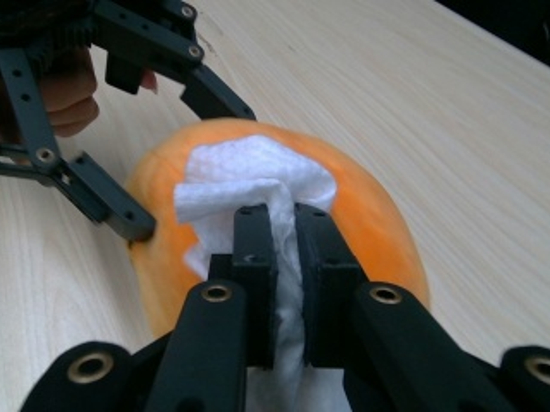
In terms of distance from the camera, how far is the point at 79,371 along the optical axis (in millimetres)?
53

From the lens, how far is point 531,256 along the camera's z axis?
10.59 inches

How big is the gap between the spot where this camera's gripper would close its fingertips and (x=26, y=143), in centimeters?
9.1

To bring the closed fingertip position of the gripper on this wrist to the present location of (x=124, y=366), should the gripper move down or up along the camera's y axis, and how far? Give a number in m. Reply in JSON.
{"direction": "down", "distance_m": 0.018}

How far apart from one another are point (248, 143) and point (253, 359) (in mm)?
70

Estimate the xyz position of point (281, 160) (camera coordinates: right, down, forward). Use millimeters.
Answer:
(2, -14, 116)

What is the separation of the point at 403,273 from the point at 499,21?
65.16 inches

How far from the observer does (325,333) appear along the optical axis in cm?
7.7

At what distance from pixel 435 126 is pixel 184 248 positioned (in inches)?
12.05

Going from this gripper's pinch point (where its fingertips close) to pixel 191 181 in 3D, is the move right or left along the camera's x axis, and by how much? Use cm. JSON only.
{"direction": "left", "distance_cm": 2.5}

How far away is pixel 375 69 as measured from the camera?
396 mm

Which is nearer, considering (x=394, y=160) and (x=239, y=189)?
(x=239, y=189)

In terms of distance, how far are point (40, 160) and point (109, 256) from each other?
0.11 metres

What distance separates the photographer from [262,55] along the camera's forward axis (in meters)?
0.39

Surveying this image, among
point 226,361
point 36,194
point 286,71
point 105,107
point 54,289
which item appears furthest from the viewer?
point 286,71

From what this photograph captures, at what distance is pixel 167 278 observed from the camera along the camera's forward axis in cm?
11.0

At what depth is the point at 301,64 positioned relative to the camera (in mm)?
386

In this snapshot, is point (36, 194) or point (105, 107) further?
point (105, 107)

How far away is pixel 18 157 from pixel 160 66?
0.07 m

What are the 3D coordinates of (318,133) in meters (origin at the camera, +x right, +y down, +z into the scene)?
(0.036, -0.062, 0.321)

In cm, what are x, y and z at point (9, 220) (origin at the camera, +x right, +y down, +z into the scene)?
(-17.3, 1.0, 22.8)

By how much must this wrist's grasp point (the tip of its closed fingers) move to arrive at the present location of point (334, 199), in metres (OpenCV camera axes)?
(0.021, -0.008, 0.013)

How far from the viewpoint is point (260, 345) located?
0.07 meters

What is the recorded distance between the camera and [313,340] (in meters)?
0.08

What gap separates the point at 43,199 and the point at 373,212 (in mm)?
222

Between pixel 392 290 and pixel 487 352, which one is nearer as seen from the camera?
pixel 392 290

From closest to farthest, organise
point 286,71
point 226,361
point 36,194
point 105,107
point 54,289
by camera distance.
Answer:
point 226,361, point 54,289, point 36,194, point 105,107, point 286,71
